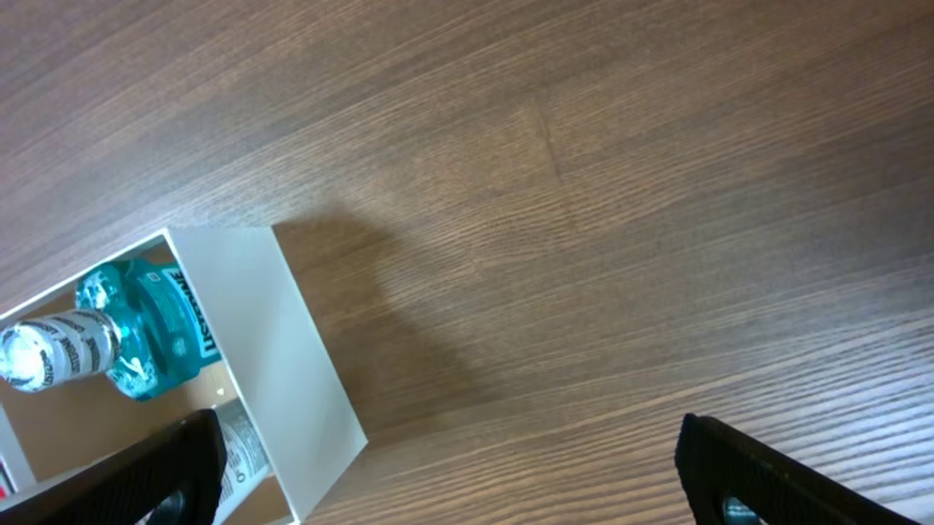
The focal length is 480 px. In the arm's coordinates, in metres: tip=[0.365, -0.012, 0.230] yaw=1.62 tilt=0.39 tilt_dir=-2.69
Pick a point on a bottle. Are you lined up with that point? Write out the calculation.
Bottle: pixel (134, 336)
Going straight down, the gripper lands at: (519, 287)
Gap right in the image ≈ -0.184 m
Gap up in the image ≈ -0.013 m
Image right, in the arm's axes = (cos(yaw), sin(yaw)) = (cos(1.62), sin(1.62)) = (-0.049, 0.999)
Image up, in the arm's axes = (-sin(yaw), cos(yaw)) = (-0.999, -0.049)
Move = gap right * image right + gap up * image up = -0.184 * (-0.049, 0.999) + (-0.013) * (-0.999, -0.049) = (0.022, -0.183) m
New position = tip + move = (0.365, -0.012) + (0.022, -0.183) = (0.387, -0.195) m
Distance to move = sqrt(0.022^2 + (-0.183)^2) = 0.184 m
Lined up (within 0.02 m)? 0.184 >= 0.02, so no
